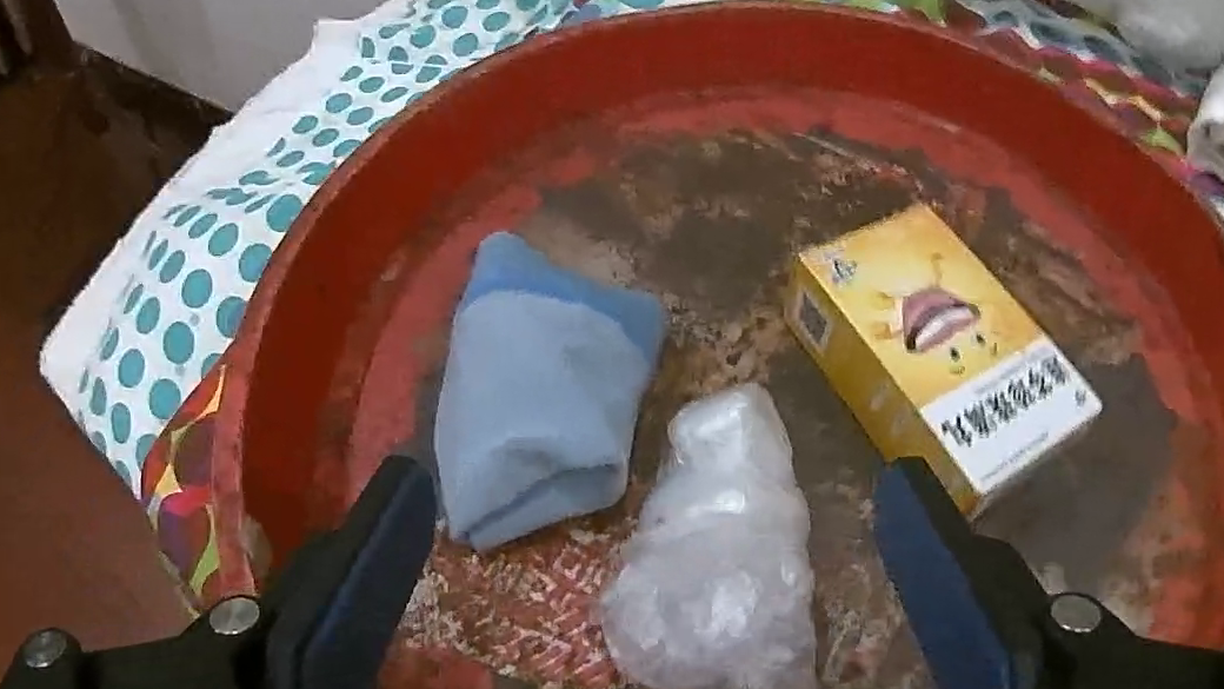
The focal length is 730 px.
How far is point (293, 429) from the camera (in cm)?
18.5
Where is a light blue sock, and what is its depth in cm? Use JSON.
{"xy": [550, 351], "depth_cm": 16.9}
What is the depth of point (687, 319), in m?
0.23
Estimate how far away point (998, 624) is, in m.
0.07
